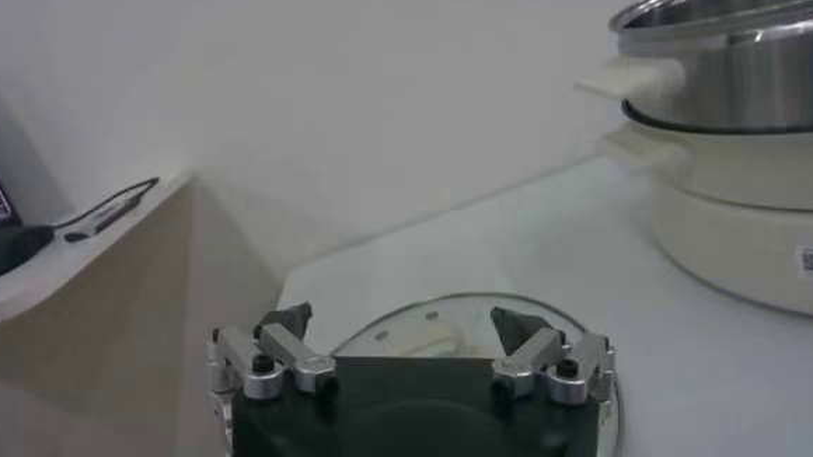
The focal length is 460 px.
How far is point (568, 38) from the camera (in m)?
0.622
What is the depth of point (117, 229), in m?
0.491
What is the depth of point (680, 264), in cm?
41.0
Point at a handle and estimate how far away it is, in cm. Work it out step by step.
Location: (637, 80)
Opposite edges: (589, 76), (684, 82)
Apparent span = √((684 − 589)² + (82 − 76)²) = 95 px
True span ≈ 6.7 cm
Distance from the camera = focal length × true span / apparent span = 460 × 6.7 / 95 = 32.4 cm
